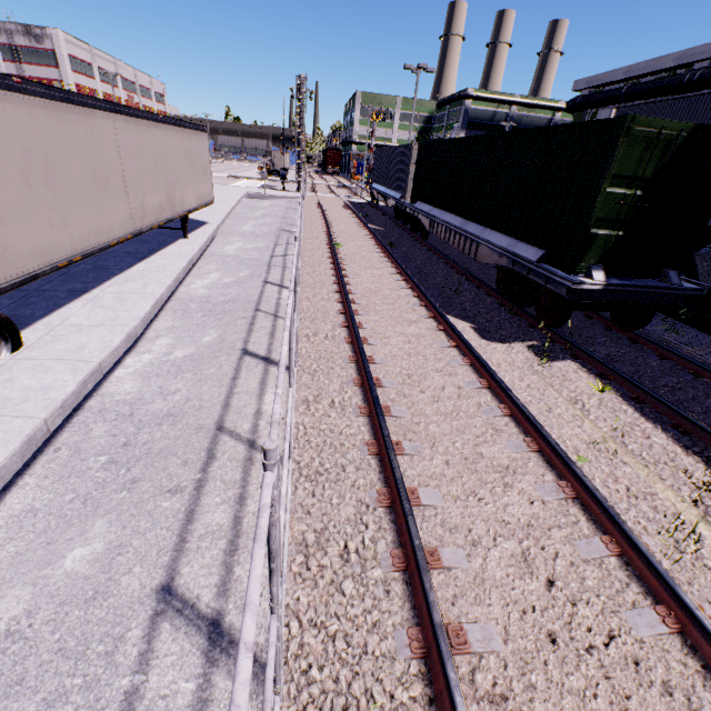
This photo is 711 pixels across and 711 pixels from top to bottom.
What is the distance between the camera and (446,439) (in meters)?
4.61

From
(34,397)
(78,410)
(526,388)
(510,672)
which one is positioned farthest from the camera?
(526,388)

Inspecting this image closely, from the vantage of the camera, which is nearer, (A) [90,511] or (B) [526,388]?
(A) [90,511]

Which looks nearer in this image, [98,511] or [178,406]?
[98,511]

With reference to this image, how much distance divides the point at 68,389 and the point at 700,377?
10632 millimetres

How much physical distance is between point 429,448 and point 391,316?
4.31m

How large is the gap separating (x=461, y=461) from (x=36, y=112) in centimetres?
843

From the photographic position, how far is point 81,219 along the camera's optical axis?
6.96 meters

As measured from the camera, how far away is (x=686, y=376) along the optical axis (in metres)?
6.79

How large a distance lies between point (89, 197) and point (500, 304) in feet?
31.7

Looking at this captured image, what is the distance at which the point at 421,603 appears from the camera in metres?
2.76

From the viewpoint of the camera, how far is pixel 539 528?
3559 mm

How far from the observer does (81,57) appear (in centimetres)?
5231

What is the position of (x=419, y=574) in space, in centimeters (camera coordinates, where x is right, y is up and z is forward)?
(52, -180, 292)

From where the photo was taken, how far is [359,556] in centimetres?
314

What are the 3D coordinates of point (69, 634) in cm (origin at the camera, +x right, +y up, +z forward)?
(-209, -204, 260)

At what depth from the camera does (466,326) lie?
8.12 meters

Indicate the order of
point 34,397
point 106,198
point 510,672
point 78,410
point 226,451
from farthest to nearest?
1. point 106,198
2. point 78,410
3. point 34,397
4. point 226,451
5. point 510,672

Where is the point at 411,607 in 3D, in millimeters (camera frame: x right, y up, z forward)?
(441, -1980, 2797)

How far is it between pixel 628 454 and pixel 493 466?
7.23 ft

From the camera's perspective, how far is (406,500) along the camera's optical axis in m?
3.43

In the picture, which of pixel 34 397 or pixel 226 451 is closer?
pixel 226 451

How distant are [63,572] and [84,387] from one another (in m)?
2.93
